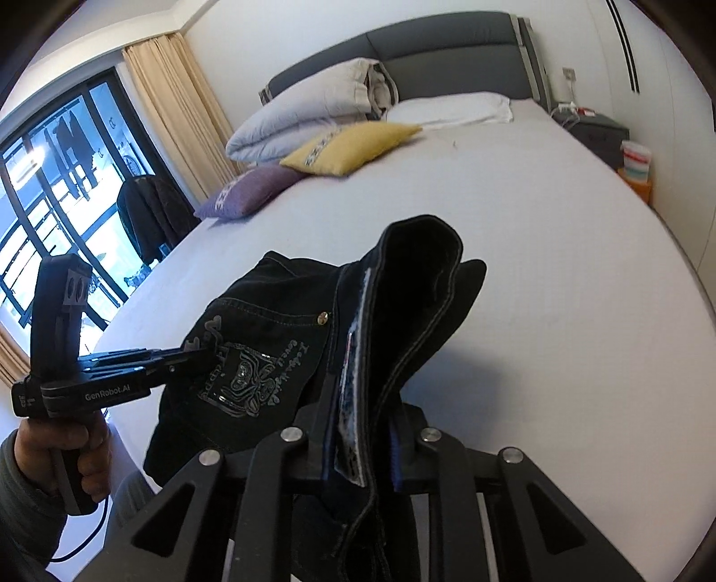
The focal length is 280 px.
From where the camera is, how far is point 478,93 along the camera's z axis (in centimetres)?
117.4

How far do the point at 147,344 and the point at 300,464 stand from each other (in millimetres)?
730

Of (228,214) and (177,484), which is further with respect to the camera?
(228,214)

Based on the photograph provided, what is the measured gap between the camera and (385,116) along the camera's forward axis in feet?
4.609

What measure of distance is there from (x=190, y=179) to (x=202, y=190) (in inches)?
6.61

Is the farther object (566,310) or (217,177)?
(217,177)

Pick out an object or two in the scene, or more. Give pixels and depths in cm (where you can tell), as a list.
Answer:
- jeans (268, 323)
- folded duvet (304, 114): 131.2 cm
- white pillow (452, 108): 116.7 cm
- purple cushion (250, 190): 95.9 cm
- window (49, 193)
- yellow cushion (353, 146): 89.1 cm

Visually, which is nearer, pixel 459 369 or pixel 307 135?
pixel 459 369

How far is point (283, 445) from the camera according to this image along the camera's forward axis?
0.075 m

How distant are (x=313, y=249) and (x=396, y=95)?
174.6cm

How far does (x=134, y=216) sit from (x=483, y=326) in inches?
89.69

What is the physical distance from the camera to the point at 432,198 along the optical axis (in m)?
0.554

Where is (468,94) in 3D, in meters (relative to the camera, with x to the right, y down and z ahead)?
(0.702, -1.335, 1.215)

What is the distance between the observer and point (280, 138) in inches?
57.32

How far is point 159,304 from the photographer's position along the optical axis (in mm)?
718

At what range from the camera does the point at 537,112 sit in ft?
3.236

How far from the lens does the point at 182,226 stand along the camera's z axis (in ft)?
5.574

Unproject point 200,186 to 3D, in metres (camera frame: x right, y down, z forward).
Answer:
(-1.445, -1.123, 2.053)
